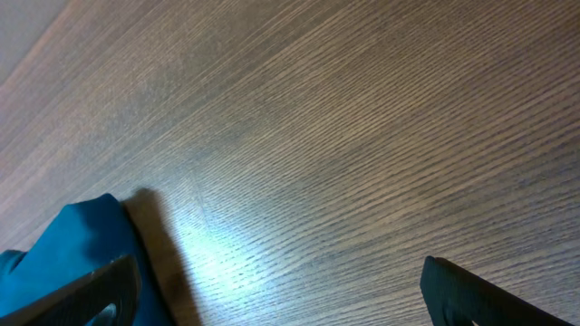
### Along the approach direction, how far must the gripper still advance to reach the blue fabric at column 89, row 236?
10.2 cm

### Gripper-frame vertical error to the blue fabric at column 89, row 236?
down by 7.0 cm

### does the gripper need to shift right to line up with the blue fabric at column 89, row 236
nope

